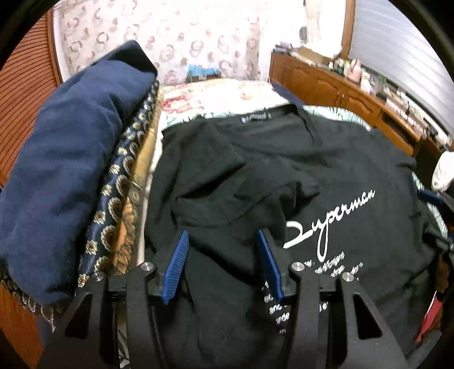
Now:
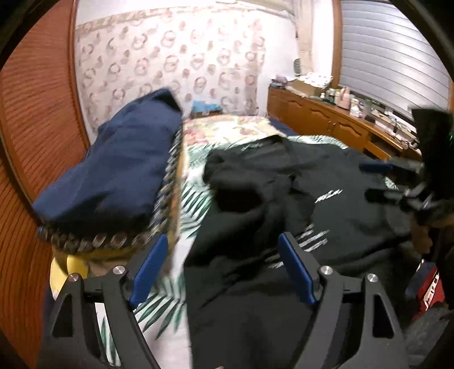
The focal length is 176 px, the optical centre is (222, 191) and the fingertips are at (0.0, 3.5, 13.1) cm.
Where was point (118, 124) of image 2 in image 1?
[49, 105]
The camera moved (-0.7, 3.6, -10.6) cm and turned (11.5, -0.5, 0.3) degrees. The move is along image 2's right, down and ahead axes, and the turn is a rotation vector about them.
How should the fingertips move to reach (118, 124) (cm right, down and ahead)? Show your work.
Same point in image 1: (49, 105)
Lens distortion: too large to triangulate
Depth by eye ~ 20.2 cm
Right of the camera ~ -14.5 cm
Down from the camera ~ -9.4 cm
From the fingertips = (right, down, depth) - fingertips = (-14.5, -9.4, 20.2) - (0.0, 3.5, 13.1) = (-14.5, -12.9, 7.1) cm
Between the fingers? no
